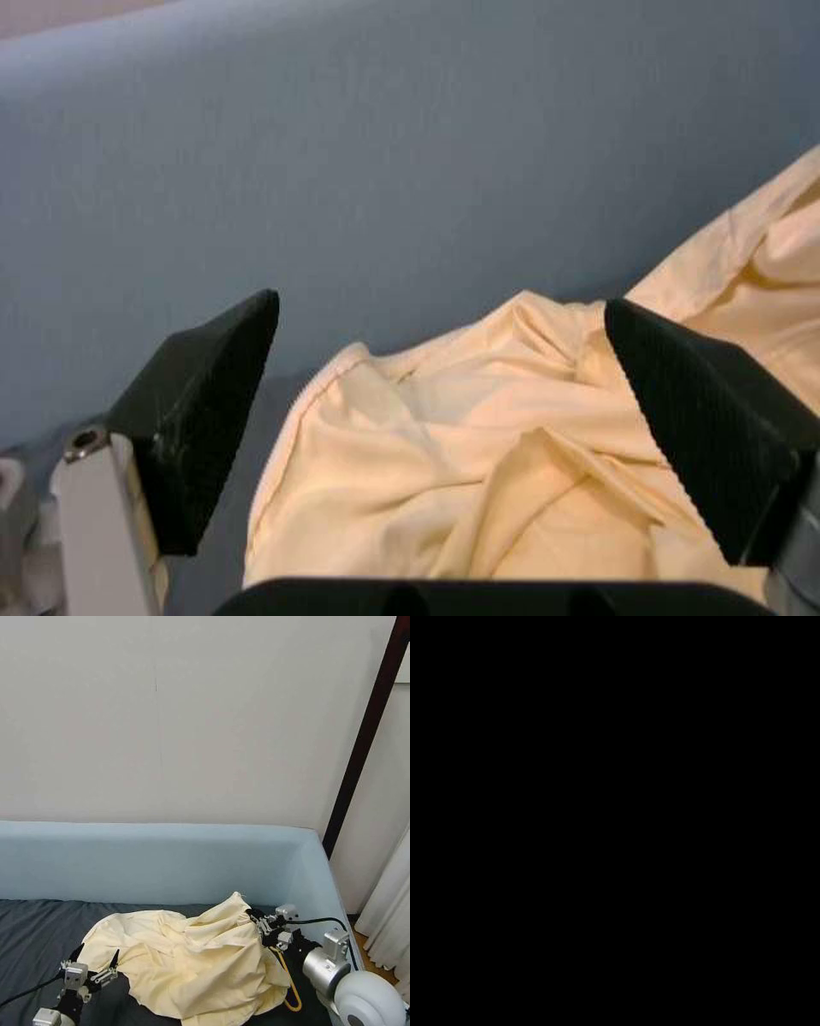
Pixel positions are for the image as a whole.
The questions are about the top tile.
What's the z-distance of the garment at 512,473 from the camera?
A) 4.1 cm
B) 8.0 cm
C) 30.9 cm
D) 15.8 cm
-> C
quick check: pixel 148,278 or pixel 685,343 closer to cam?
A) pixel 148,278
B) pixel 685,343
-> B
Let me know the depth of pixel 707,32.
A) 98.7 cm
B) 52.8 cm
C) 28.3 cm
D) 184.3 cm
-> B
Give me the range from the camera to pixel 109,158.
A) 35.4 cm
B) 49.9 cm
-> B
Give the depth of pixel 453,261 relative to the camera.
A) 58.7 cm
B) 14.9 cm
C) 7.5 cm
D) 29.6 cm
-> A
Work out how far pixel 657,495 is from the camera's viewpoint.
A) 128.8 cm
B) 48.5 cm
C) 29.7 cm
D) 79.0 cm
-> C
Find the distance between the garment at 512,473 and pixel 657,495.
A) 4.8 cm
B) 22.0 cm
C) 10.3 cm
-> C
